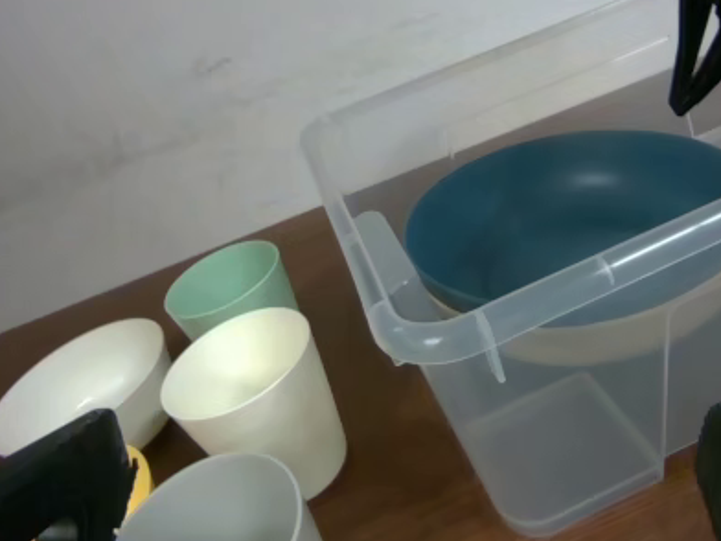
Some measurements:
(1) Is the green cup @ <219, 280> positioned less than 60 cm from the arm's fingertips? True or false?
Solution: True.
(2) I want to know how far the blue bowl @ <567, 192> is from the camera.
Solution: 42.0 cm.
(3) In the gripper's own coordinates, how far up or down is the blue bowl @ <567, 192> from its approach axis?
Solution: Down: 9.0 cm.
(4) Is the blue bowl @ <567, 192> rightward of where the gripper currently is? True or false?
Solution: True.
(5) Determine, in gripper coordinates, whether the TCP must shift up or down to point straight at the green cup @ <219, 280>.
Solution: Down.
